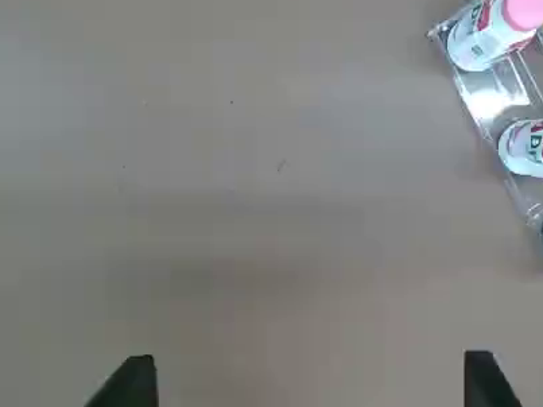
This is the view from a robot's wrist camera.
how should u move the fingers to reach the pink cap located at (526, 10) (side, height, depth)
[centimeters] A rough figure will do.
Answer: Right: 16 cm, up: 16 cm, forward: 30 cm.
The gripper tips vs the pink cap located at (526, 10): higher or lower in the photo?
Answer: Lower.
